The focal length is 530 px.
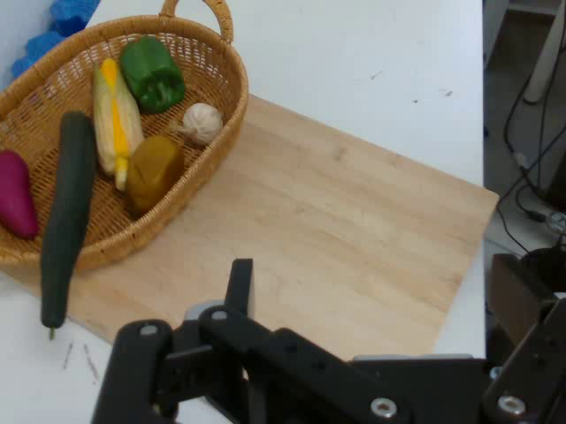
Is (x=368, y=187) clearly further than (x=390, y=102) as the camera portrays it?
No

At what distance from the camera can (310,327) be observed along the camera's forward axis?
0.538 meters

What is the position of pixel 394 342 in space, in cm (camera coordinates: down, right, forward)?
(12.9, 10.9, 52.8)

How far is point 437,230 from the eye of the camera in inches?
23.46

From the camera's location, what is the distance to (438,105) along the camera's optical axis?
70.3 centimetres

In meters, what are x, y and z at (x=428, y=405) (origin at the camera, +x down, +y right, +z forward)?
(0.037, 0.028, 0.104)

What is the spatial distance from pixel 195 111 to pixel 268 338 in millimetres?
549

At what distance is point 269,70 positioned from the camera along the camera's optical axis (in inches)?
29.45

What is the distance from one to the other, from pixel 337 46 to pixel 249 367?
71.2cm

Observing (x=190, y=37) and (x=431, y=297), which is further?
(x=190, y=37)

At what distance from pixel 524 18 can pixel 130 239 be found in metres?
2.011

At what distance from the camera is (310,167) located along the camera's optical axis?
651 mm

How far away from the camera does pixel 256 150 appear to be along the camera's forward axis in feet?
2.185

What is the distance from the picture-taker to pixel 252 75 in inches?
29.23

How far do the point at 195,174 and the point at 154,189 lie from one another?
4.6 centimetres

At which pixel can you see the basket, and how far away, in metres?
(221,107), 0.687 metres

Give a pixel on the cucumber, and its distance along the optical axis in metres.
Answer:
[66, 217], 0.503 metres

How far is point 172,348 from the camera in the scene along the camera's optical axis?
13.2 centimetres

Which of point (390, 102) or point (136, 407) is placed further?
point (390, 102)
